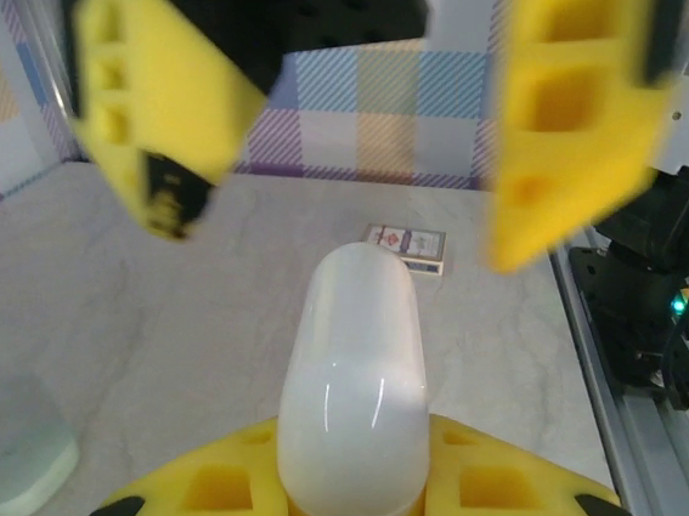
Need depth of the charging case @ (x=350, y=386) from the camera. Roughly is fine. Maybe 6 cm.
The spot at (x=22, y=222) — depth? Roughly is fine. Maybe 60 cm.
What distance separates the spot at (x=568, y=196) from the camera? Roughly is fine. 7 cm or so.
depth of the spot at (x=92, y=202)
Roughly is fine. 64 cm from the camera.
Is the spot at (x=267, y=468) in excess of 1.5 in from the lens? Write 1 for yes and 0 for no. 1
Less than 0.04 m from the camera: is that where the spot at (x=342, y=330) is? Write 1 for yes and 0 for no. 0
